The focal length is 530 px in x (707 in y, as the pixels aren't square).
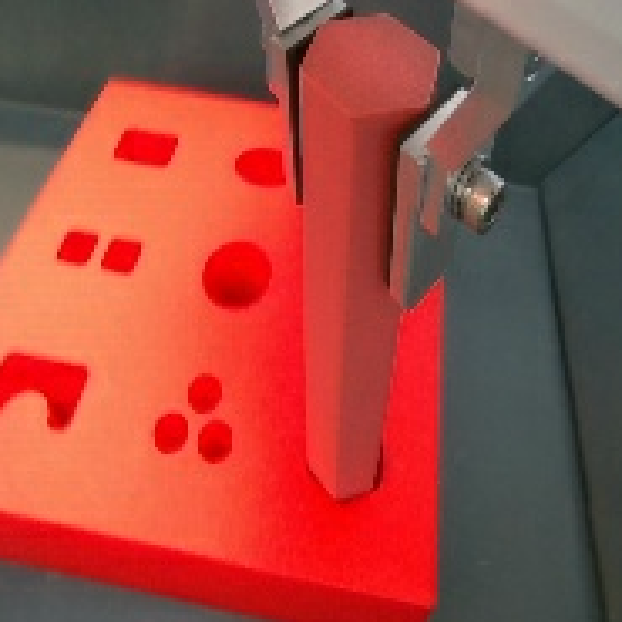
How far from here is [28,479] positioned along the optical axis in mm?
220

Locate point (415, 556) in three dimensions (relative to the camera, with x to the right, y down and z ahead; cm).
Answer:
(4.2, 7.3, 20.5)

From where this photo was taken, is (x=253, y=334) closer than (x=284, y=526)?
No

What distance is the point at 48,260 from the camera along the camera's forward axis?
28.0 cm

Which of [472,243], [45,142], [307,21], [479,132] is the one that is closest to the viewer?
[479,132]

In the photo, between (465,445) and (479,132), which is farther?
(465,445)

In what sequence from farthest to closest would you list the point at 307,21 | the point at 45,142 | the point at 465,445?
the point at 45,142 > the point at 465,445 > the point at 307,21

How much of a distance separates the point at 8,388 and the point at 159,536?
10.2cm

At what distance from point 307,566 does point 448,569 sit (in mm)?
88

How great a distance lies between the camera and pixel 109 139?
332 millimetres

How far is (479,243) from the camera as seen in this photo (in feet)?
1.20

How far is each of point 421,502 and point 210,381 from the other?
10.5 centimetres

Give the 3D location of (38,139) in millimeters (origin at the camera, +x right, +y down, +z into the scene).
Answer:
(-207, -98, 411)

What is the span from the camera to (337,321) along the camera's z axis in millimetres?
161

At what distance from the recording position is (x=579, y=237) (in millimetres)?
341

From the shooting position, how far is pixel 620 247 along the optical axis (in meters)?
0.31

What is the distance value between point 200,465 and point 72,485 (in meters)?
0.05

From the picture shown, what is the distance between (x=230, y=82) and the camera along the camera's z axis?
1.327 ft

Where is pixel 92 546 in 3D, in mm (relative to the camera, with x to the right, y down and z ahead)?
(-90, 73, 220)

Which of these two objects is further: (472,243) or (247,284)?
(472,243)

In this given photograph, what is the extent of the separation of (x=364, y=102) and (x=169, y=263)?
183 millimetres

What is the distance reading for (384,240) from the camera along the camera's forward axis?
0.14m

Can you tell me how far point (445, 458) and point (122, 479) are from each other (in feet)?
0.54
